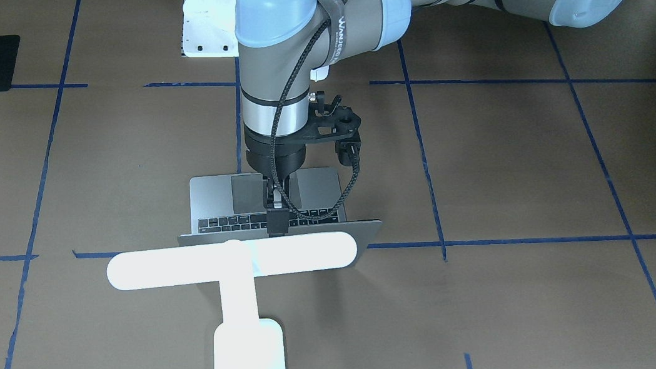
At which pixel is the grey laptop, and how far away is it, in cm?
(227, 207), 86.1 cm
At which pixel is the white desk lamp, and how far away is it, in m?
(251, 353), 0.435 m
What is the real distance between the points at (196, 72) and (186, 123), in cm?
14.2
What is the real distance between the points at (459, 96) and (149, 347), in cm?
86.2
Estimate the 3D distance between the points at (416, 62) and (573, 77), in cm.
38.8
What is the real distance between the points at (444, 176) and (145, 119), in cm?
65.8
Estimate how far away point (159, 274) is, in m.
0.467
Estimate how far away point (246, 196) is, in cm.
87.4
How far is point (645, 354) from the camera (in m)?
0.788
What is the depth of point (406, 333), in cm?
78.3
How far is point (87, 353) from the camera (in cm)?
74.9
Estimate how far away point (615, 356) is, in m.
0.784
